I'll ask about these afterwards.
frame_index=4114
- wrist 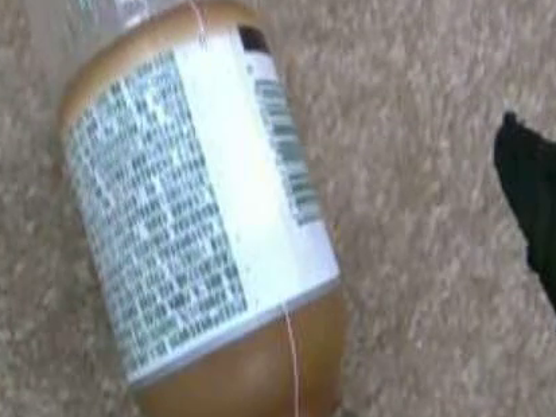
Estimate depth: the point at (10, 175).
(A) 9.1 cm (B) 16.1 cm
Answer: (B) 16.1 cm
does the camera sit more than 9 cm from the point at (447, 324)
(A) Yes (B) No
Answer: (A) Yes
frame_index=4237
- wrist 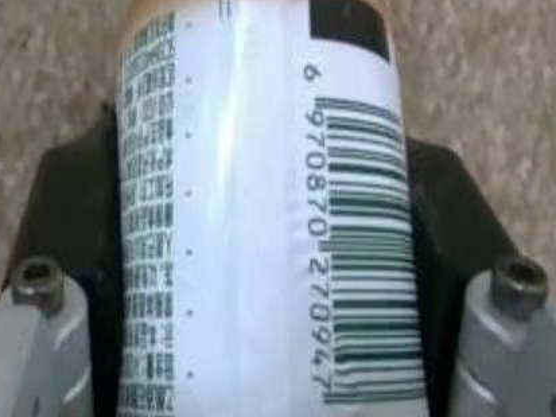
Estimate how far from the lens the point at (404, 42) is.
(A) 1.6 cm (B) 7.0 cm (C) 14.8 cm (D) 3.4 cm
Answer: (C) 14.8 cm
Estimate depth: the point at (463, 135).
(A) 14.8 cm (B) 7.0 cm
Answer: (A) 14.8 cm
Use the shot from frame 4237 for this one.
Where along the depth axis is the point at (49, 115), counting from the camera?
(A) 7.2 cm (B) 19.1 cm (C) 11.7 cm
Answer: (C) 11.7 cm
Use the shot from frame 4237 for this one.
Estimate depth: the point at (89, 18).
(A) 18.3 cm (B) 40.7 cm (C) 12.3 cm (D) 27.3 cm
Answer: (C) 12.3 cm
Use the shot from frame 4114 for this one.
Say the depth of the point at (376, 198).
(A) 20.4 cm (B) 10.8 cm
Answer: (A) 20.4 cm
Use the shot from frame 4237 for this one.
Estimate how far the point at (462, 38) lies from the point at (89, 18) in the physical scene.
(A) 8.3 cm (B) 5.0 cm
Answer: (A) 8.3 cm
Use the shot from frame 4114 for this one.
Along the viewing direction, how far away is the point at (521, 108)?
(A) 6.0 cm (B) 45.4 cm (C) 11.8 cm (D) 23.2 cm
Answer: (D) 23.2 cm
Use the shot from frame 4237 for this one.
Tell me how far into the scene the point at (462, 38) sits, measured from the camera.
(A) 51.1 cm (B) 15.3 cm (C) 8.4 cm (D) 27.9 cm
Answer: (B) 15.3 cm
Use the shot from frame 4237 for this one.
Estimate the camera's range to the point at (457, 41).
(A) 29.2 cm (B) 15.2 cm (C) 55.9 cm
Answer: (B) 15.2 cm
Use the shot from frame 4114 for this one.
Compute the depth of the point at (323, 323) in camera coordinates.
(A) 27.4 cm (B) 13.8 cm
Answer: (B) 13.8 cm
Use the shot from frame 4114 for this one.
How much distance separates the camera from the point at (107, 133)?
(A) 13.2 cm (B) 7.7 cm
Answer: (A) 13.2 cm
